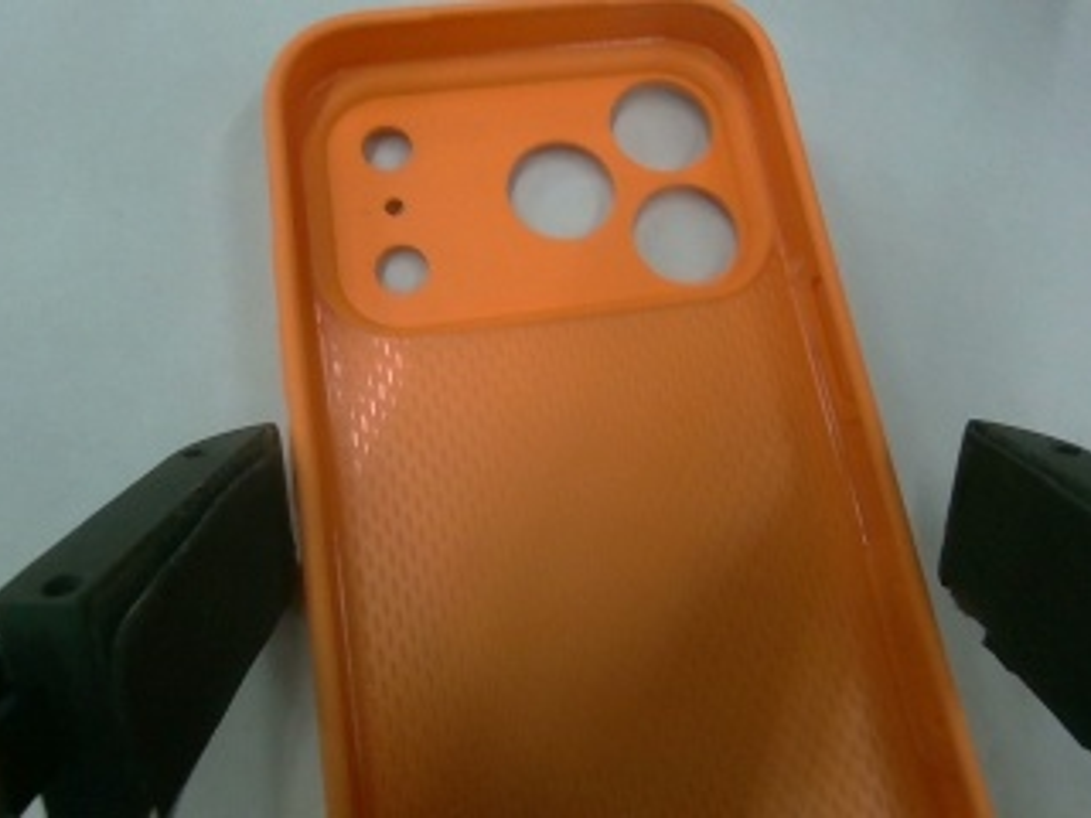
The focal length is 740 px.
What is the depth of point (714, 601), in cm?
9.9
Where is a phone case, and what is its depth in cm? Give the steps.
Pixel: (594, 461)
Endpoints: (295, 453), (872, 394)
Size in the image = sqrt((872 - 295)^2 + (453 - 394)^2) = 580 px
Physical size: about 7.7 cm
Distance from the camera = focal length * physical size / size in the image = 740 * 7.7 / 580 = 9.8 cm
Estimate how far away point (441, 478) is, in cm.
10.0
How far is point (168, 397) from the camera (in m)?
0.102
